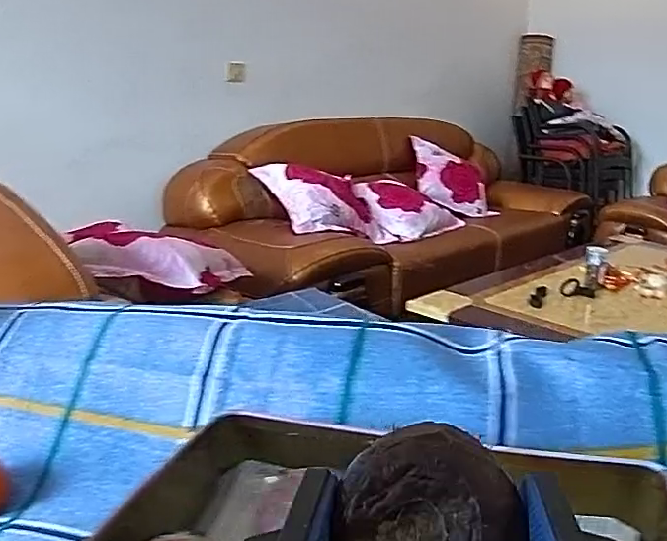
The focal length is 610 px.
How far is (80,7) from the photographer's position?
2.10 m

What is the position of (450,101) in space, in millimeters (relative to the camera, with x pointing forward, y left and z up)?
(3669, -705, 1073)

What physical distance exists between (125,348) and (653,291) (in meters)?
1.58

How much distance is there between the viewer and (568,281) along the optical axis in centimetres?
164.1

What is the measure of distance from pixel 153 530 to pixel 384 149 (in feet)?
9.41

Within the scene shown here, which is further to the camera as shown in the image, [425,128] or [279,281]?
[425,128]

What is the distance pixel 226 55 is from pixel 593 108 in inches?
103.13

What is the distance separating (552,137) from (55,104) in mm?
2835

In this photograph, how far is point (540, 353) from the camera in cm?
29.8

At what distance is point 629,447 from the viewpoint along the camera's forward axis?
250 mm

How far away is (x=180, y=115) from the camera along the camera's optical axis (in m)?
2.51

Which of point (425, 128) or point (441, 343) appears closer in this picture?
point (441, 343)

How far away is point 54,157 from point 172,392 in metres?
2.17

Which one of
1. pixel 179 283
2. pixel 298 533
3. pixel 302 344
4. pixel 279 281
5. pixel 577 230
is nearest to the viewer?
pixel 298 533

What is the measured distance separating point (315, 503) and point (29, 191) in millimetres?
2356

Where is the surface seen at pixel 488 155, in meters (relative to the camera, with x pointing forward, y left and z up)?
(3.573, -0.926, 0.712)

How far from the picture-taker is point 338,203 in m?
2.26

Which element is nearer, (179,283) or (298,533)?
(298,533)

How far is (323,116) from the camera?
9.942 feet

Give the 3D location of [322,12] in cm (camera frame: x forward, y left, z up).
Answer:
(290.2, 8.9, 131.4)

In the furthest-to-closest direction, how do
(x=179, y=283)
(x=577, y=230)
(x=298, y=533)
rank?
(x=577, y=230)
(x=179, y=283)
(x=298, y=533)

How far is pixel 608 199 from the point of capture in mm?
3526

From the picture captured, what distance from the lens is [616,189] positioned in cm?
359.6
